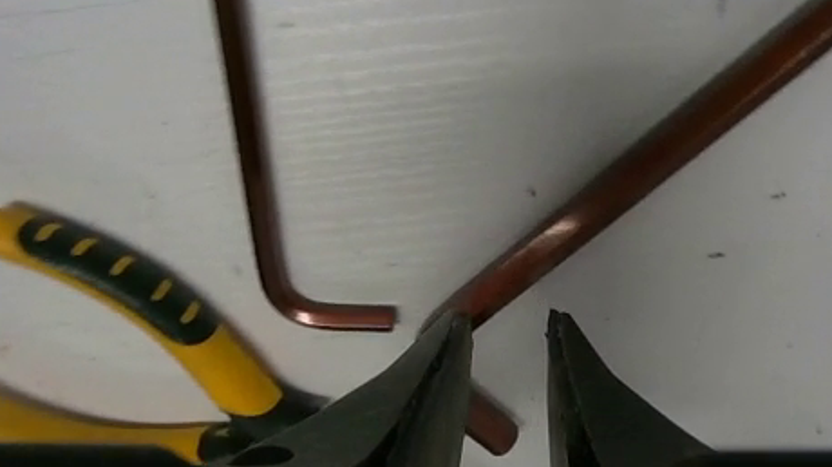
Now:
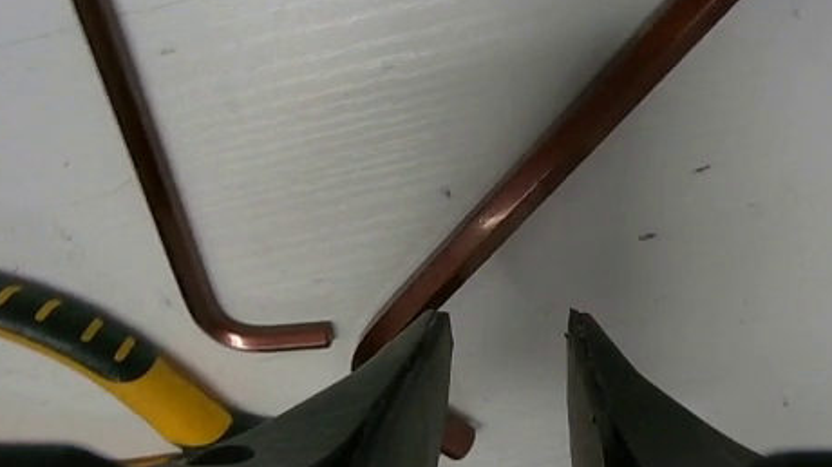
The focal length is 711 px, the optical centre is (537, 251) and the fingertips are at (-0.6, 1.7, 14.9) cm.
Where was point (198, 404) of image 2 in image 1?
[252, 375]
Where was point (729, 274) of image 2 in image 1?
[787, 299]
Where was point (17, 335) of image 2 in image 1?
[90, 287]
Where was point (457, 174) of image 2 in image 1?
[545, 175]
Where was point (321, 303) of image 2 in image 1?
[390, 287]
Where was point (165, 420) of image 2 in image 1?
[219, 387]
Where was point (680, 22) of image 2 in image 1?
[784, 56]
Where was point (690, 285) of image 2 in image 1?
[747, 305]
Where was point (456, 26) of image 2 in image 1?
[571, 33]
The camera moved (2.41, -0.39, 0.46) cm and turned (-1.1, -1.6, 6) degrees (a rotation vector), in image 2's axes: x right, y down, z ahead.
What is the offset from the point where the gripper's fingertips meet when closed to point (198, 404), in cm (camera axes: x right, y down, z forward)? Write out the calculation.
Same point in image 1: (252, 375)
Lens distortion: small
Without the rotation = (252, 375) rotated by (1.1, 1.6, -6) degrees = (289, 387)
Shift in x = 289 - 198 = 91 px
Pixels from centre = 289 - 537 = -248 px
Depth = (focal length * move right - pixels from centre * move ahead) / shift = (711 * 2.41 - (-248) * 0.46) / 91 = (1713.51 - (-114.08)) / 91 = 1827.59 / 91 = 20.1 cm
Right of the camera ≈ -9.7 cm
Down from the camera ≈ 4.3 cm
Offset = (right, down, depth) - fingertips = (-9.7, 4.3, 20.1) - (-0.6, 1.7, 14.9) = (-9.1, 2.6, 5.2) cm
If I closed now, would that point be between the fingertips? no
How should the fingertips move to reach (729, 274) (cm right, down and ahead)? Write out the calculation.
Same point in image 1: (787, 299)
Lens distortion: small
Without the rotation = (787, 299) rotated by (1.1, 1.6, -6) degrees = (812, 258)
Shift in x = 812 - 729 = 83 px
Pixels from centre = 812 - 537 = 275 px
Depth = (focal length * move right - pixels from centre * move ahead) / shift = (711 * 2.41 - 275 * 0.46) / 83 = (1713.51 - 126.5) / 83 = 1587.01 / 83 = 19.1 cm
Right of the camera = (x - centre x) * depth / focal length = (729 - 537) * 19.1 / 711 = 5.2 cm
Down from the camera = (y - centre y) * depth / focal length = (274 - 251) * 19.1 / 711 = 0.6 cm
Offset = (right, down, depth) - fingertips = (5.2, 0.6, 19.1) - (-0.6, 1.7, 14.9) = (5.8, -1.1, 4.2) cm
If I closed now, would that point be between the fingertips? no
